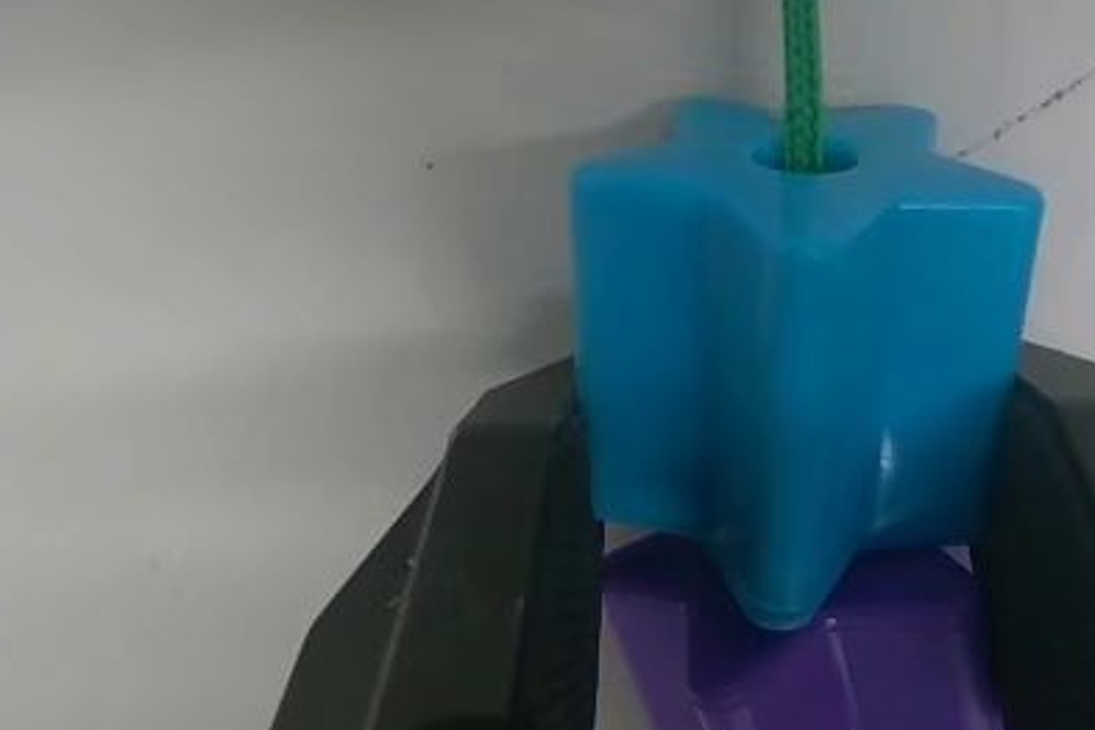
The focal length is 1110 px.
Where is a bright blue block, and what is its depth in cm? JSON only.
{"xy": [801, 338], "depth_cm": 7.2}
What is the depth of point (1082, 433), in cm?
7.3
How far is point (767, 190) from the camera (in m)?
0.077
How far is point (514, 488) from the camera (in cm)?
7.0
